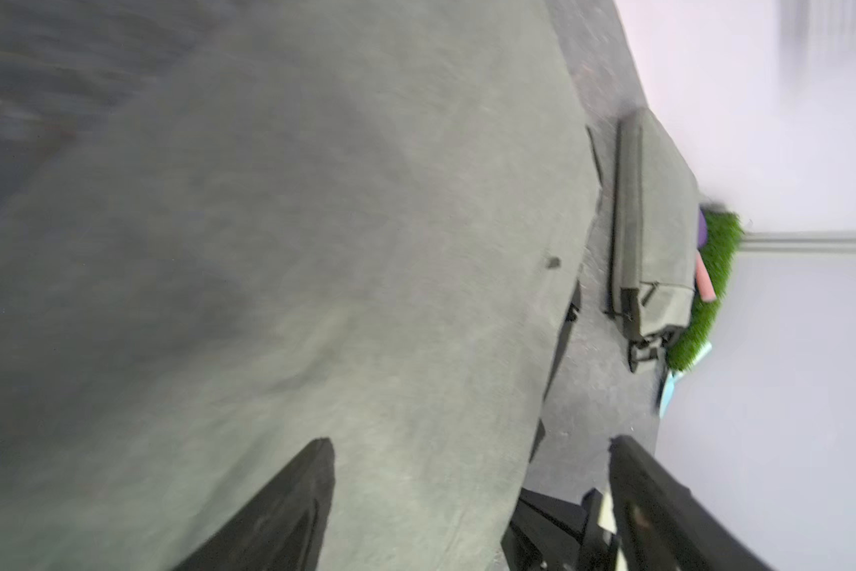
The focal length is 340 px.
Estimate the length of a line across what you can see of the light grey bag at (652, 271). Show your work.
Real size: about 39.6 cm
Endpoints: (647, 368), (660, 124)
Apparent size = sqrt((660 - 647)^2 + (368 - 124)^2) = 244 px
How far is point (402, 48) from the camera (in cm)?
15.9
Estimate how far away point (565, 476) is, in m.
0.413
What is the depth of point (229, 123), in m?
0.124
